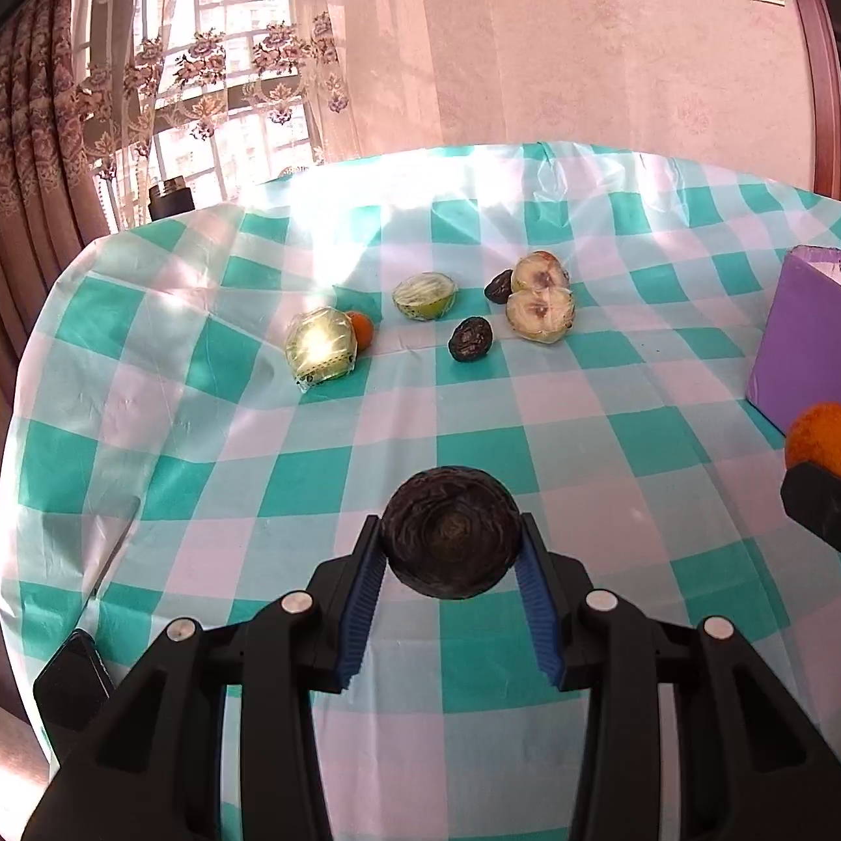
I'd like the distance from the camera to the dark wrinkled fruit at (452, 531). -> 10 cm
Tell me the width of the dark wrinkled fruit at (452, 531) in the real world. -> 4 cm
